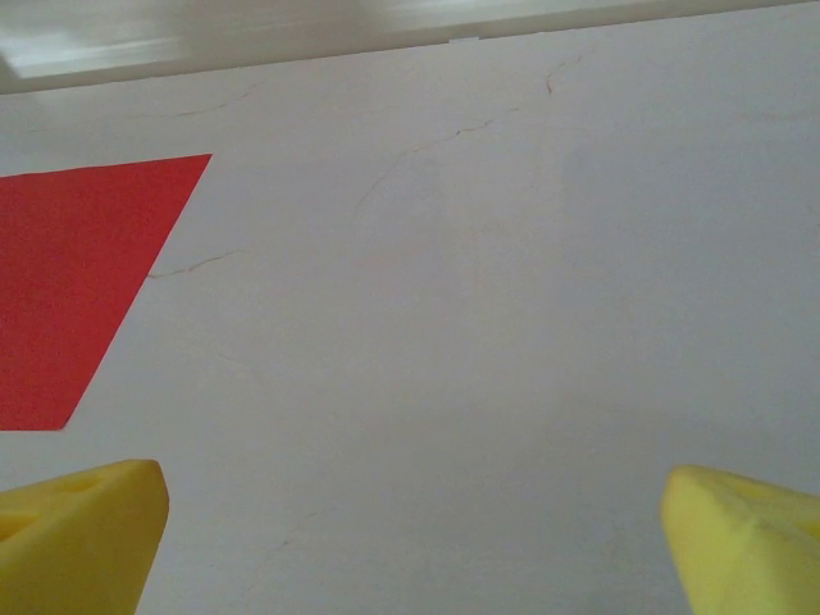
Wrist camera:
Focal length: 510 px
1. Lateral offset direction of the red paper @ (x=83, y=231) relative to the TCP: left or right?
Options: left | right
left
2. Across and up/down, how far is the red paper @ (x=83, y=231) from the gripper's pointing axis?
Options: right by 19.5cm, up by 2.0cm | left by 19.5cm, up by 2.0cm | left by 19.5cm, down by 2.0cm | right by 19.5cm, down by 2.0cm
left by 19.5cm, down by 2.0cm
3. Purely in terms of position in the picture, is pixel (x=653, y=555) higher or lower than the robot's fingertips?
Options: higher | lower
lower
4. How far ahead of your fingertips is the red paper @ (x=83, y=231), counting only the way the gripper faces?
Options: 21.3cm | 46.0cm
21.3cm
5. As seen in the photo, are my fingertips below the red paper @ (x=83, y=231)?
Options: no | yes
yes
